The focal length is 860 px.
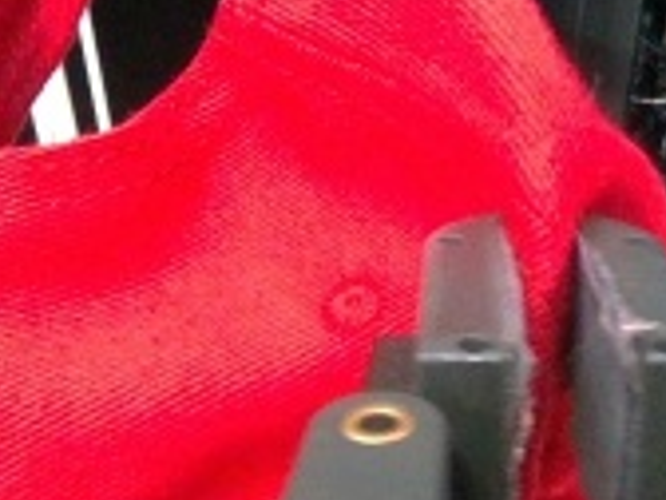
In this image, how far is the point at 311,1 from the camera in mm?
117

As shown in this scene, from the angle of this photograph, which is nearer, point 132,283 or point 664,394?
point 664,394

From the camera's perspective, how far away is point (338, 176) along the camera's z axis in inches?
5.01

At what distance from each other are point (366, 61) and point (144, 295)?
45 millimetres

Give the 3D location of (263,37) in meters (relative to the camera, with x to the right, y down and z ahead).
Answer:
(-0.009, -0.029, 0.119)

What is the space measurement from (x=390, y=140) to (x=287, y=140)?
1.6 cm

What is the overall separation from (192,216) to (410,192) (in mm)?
32

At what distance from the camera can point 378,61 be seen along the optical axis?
11.7 cm

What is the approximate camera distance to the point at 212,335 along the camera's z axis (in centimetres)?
12.4

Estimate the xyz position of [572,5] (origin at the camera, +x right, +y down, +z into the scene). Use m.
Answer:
(0.461, -0.469, 1.609)

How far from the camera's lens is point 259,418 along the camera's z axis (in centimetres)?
12.3

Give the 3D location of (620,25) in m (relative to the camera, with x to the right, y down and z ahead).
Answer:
(0.537, -0.419, 1.553)

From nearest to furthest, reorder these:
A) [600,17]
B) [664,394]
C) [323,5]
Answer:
[664,394] → [323,5] → [600,17]

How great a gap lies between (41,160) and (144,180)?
0.55 inches

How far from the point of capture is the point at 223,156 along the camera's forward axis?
12.9cm

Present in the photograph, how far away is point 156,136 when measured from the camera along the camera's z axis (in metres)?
0.124

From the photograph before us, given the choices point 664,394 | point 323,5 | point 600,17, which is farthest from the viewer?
point 600,17

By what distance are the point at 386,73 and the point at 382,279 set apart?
0.029m

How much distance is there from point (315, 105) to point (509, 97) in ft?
0.093

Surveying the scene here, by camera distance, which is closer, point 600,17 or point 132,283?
point 132,283

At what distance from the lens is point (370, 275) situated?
12.5 centimetres

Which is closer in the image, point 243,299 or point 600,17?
point 243,299

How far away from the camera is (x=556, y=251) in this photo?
107 mm
